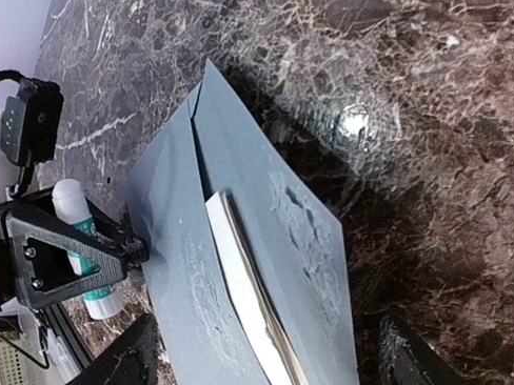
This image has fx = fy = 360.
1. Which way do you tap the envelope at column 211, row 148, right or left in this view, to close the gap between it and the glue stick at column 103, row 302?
left
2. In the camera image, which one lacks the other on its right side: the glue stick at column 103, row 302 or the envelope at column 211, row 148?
the envelope
